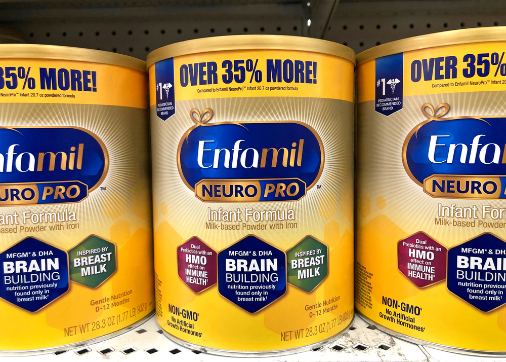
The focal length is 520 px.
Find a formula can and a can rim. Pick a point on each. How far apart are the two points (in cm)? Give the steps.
Formula can: at (254, 192), depth ≈ 30.5 cm
Can rim: at (250, 45), depth ≈ 30.2 cm
Gap in the image plane ≈ 8.5 cm
Depth gap = 30.5 − 30.2 = 0.3 cm
Straight-line distance = √(gap in the image plane² + depth gap²) = √(8.5² + 0.3²) = 8.5 cm
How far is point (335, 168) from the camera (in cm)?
32.5
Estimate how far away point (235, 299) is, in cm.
31.4
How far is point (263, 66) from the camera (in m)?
0.302
